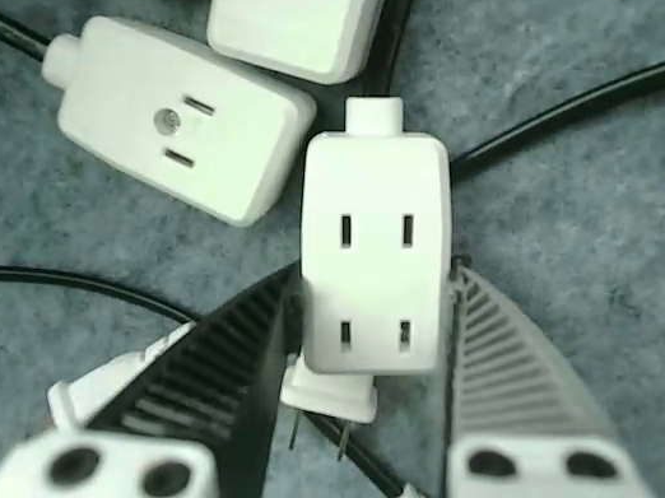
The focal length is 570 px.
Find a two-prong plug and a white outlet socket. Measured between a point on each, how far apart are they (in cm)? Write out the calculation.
Two-prong plug: pixel (328, 394), depth: about 12.4 cm
White outlet socket: pixel (373, 205), depth: about 10.8 cm
Gap across the image: about 4.2 cm
Depth gap = 12.4 - 10.8 = 1.6 cm
Distance = sqrt(gap across the image^2 + depth gap^2) = sqrt(4.2^2 + 1.6^2) = 4.5 cm
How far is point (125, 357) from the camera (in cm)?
14.0
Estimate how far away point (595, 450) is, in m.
0.075
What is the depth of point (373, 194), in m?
0.107
